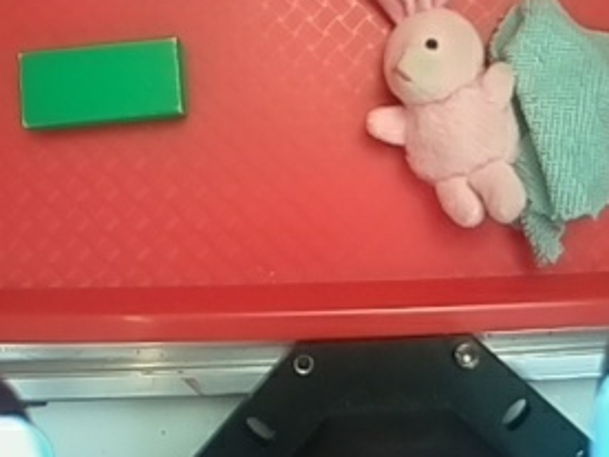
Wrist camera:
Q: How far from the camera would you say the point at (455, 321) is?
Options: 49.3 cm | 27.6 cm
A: 27.6 cm
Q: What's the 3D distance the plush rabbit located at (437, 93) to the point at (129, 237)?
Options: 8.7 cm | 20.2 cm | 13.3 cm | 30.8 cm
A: 13.3 cm
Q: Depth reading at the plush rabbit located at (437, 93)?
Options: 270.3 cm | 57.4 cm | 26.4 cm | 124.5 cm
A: 26.4 cm
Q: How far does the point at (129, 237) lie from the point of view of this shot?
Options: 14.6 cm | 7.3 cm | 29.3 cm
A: 29.3 cm
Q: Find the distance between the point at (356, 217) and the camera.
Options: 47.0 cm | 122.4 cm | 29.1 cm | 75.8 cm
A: 29.1 cm
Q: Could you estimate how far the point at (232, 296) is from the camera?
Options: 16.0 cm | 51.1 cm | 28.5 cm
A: 28.5 cm
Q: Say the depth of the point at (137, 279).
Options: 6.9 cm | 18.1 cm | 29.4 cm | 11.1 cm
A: 29.4 cm
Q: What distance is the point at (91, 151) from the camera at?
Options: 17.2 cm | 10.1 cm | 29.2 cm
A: 29.2 cm
